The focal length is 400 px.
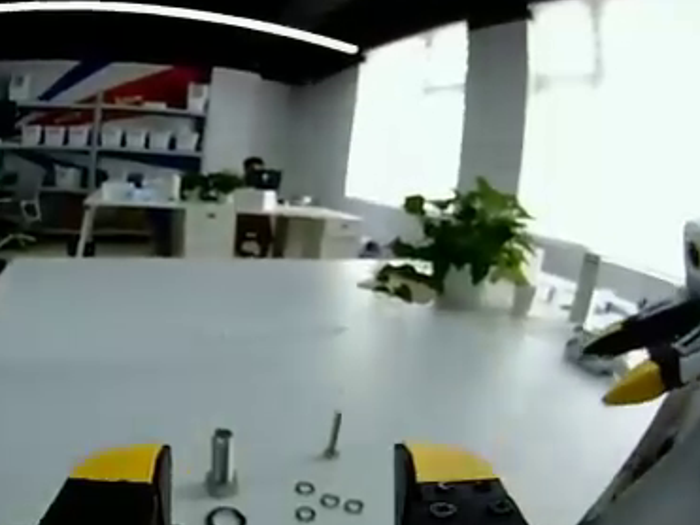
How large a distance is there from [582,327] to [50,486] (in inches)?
46.52

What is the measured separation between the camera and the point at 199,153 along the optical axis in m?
5.224

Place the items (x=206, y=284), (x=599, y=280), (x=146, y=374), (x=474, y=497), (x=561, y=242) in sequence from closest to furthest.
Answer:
(x=474, y=497), (x=146, y=374), (x=206, y=284), (x=599, y=280), (x=561, y=242)

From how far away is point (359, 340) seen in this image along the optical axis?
0.758 metres

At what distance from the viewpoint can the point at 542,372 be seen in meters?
0.715

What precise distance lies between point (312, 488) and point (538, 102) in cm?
301.4

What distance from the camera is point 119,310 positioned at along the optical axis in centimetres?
67.9

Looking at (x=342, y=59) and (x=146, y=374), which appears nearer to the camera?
(x=146, y=374)

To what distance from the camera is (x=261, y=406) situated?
1.571 feet

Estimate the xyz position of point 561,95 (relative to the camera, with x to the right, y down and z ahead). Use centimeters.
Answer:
(156.8, -116.8, 239.8)

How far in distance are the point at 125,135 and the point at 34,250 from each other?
2.058m

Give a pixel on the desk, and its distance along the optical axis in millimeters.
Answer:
[138,338], 587 millimeters

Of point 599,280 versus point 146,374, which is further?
point 599,280

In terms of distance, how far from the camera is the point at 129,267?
97.3cm

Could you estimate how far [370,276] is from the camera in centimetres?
132.5

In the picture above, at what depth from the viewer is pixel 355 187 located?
462.0cm

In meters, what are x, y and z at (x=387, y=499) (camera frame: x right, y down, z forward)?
(0.047, 0.234, 0.348)

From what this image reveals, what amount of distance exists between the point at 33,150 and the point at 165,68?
226.8cm
